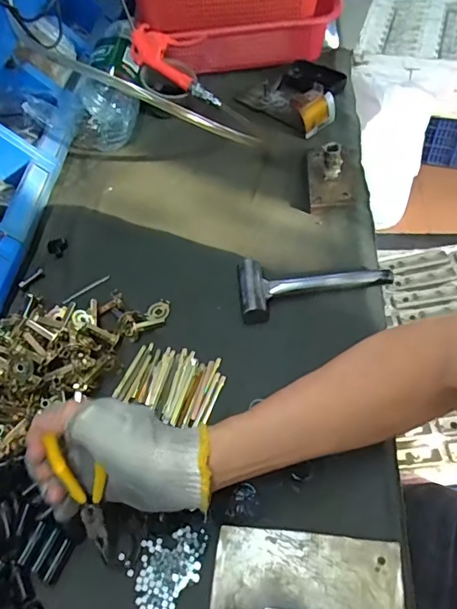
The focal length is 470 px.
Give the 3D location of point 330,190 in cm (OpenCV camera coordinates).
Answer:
(13.9, -15.5, 64.5)

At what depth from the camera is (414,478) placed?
0.816 m

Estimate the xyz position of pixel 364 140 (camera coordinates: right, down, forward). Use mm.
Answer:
(410, -495, 1422)

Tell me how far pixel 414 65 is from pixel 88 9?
3.261 feet

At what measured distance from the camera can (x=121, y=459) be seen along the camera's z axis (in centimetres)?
33.7

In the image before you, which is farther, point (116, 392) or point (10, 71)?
point (10, 71)

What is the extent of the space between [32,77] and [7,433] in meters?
0.564

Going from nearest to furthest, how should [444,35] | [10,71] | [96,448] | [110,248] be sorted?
[96,448], [110,248], [10,71], [444,35]

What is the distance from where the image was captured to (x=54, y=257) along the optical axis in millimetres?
656

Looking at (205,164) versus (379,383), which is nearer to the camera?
(379,383)

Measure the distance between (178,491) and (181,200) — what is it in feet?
1.424

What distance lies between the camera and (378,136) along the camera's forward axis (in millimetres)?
1428

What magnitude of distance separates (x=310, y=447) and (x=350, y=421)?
40 mm

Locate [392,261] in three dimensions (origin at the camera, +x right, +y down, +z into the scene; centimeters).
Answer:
(37.6, -9.9, 108.3)

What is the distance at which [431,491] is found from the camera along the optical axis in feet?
1.830

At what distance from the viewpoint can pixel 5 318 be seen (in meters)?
0.565

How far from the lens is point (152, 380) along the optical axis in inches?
20.18

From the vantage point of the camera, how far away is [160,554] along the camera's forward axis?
417 mm

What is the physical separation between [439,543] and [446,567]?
0.024 meters

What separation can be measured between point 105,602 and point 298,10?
0.862 m

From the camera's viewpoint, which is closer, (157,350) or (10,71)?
(157,350)

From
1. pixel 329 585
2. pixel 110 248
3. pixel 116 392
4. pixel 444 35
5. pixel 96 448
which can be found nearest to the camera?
pixel 96 448

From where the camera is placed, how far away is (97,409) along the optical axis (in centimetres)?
35.1
